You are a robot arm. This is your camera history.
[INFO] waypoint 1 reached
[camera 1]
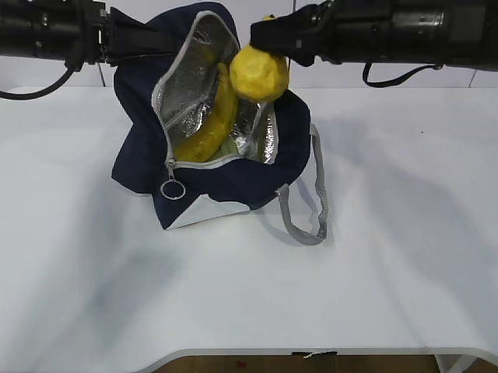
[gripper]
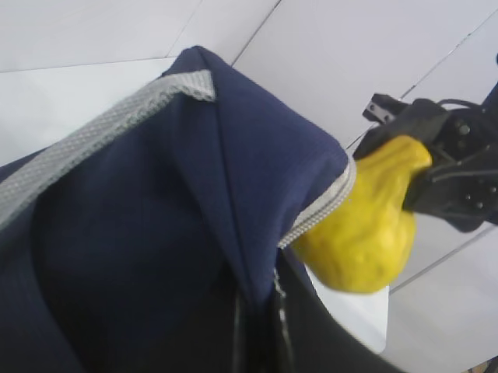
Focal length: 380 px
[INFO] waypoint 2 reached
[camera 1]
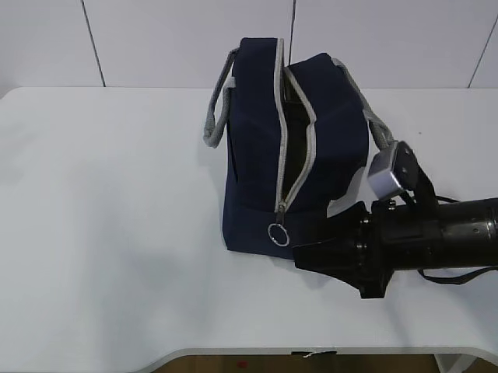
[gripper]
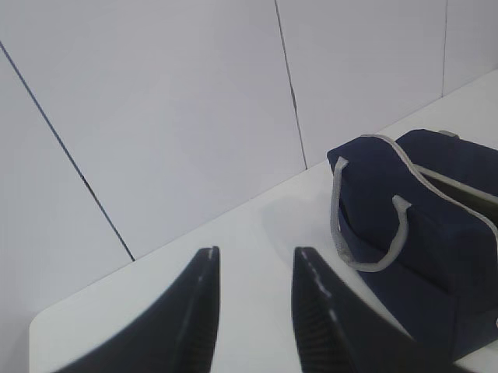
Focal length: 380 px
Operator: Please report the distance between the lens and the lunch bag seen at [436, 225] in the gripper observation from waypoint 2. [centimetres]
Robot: 35.7
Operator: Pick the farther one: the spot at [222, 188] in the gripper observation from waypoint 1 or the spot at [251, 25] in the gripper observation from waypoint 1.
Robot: spot at [251, 25] in the gripper observation from waypoint 1
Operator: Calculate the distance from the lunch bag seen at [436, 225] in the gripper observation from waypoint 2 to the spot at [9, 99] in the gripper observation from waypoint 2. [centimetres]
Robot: 54.3
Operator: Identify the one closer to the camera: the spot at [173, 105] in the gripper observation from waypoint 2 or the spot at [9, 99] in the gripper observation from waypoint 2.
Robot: spot at [9, 99] in the gripper observation from waypoint 2
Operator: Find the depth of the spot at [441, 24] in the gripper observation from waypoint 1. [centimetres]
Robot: 71.4
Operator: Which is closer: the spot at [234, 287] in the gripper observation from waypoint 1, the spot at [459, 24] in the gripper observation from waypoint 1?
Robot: spot at [234, 287] in the gripper observation from waypoint 1
